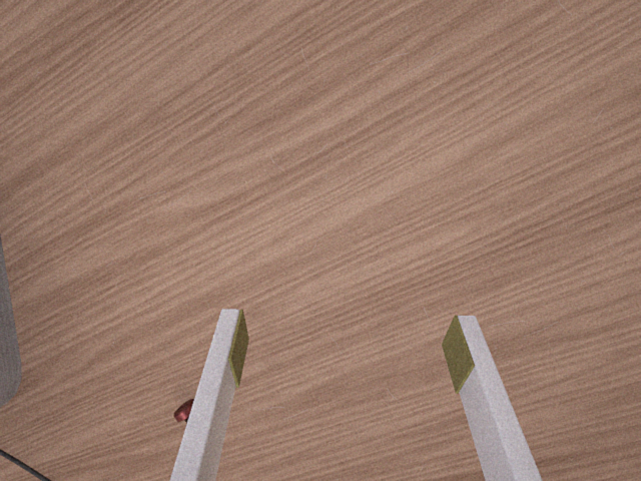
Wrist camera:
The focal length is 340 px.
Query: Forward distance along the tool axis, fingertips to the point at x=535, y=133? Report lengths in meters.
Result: 0.092 m
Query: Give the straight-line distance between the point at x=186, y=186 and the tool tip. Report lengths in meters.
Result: 0.136 m
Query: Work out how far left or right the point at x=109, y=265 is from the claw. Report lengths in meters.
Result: Left: 0.148 m
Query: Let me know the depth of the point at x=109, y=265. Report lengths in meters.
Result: 0.219 m
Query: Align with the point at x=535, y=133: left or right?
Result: Right
